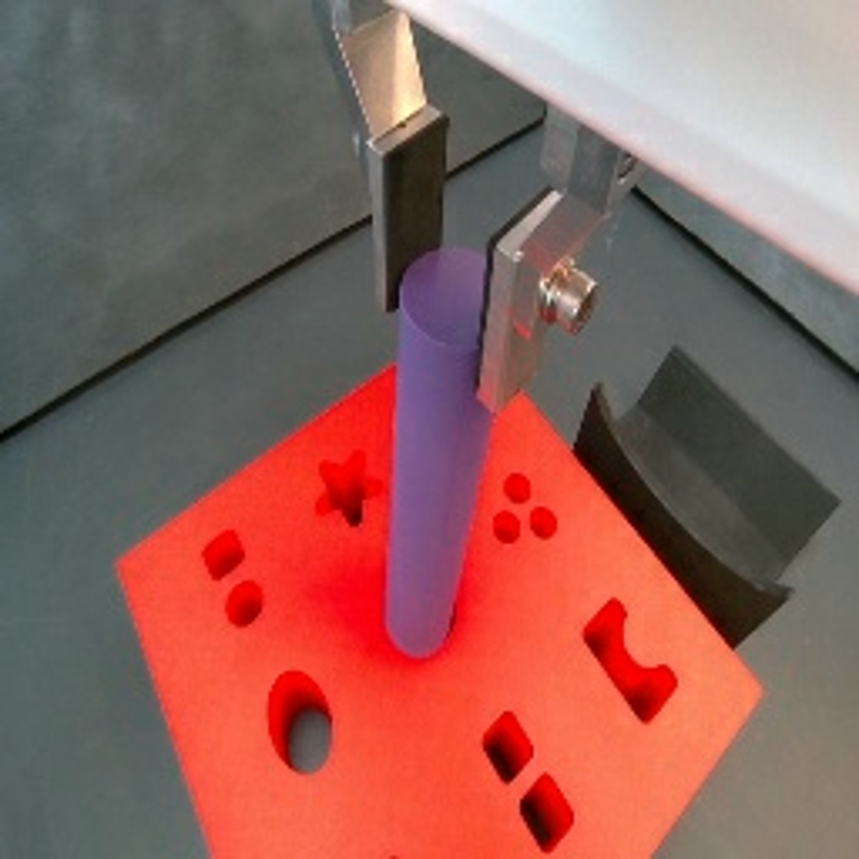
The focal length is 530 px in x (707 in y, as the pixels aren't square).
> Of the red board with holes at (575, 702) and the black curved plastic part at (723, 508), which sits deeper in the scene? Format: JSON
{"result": "black curved plastic part"}
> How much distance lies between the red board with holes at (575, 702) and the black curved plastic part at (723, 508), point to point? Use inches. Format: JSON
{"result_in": 6.5}
